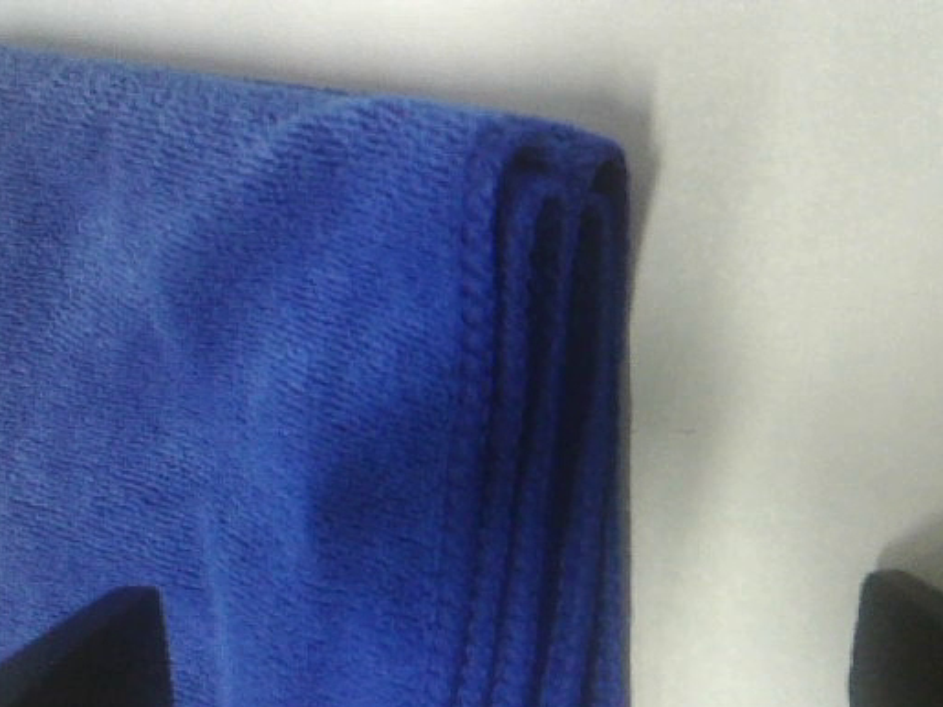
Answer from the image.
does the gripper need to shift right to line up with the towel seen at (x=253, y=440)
nope
